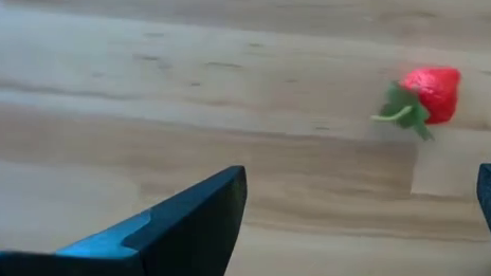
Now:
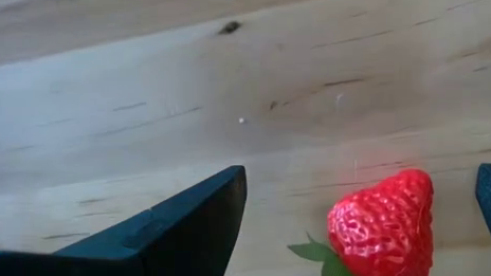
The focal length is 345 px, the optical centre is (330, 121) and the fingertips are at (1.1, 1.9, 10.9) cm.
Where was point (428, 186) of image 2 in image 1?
[458, 77]
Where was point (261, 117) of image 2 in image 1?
[380, 20]
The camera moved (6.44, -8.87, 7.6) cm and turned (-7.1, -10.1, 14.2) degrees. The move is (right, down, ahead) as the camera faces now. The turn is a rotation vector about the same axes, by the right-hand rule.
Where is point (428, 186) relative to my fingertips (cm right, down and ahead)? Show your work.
Same point in image 1: (458, 77)
Lens distortion: small
With the camera's turn undone = (458, 77) rotated by (7.1, 10.1, -14.2) degrees = (515, -15)
Parallax in y = -15 - 186 = -201 px
Pixels from centre = -15 - 121 = -136 px
Depth = (focal length * move down - pixels from centre * move ahead) / parallax = (345 * (-8.87) - (-136) * 7.6) / (-201) = (-3060.15 - (-1033.6)) / (-201) = -2026.55 / (-201) = 10.1 cm
Right of the camera = (x - centre x) * depth / focal length = (428 - 330) * 10.1 / 345 = 2.9 cm
Down from the camera = (y - centre y) * depth / focal length = (186 - 121) * 10.1 / 345 = 1.9 cm
Offset = (right, down, depth) - fingertips = (2.9, 1.9, 10.1) - (1.1, 1.9, 10.9) = (1.8, 0.0, -0.8) cm
If I closed now, would that point be between the fingertips? yes
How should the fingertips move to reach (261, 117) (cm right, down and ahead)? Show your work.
Same point in image 1: (380, 20)
Lens distortion: small
With the camera's turn undone = (380, 20) rotated by (7.1, 10.1, -14.2) degrees = (413, -51)
Parallax in y = -51 - 117 = -168 px
Pixels from centre = -51 - 121 = -172 px
Depth = (focal length * move down - pixels from centre * move ahead) / parallax = (345 * (-8.87) - (-172) * 7.6) / (-168) = (-3060.15 - (-1307.2)) / (-168) = -1752.95 / (-168) = 10.4 cm
Right of the camera = (x - centre x) * depth / focal length = (261 - 330) * 10.4 / 345 = -2.1 cm
Down from the camera = (y - centre y) * depth / focal length = (117 - 121) * 10.4 / 345 = -0.1 cm
Offset = (right, down, depth) - fingertips = (-2.1, -0.1, 10.4) - (1.1, 1.9, 10.9) = (-3.2, -2.0, -0.5) cm
If I closed now, would that point be between the fingertips? no
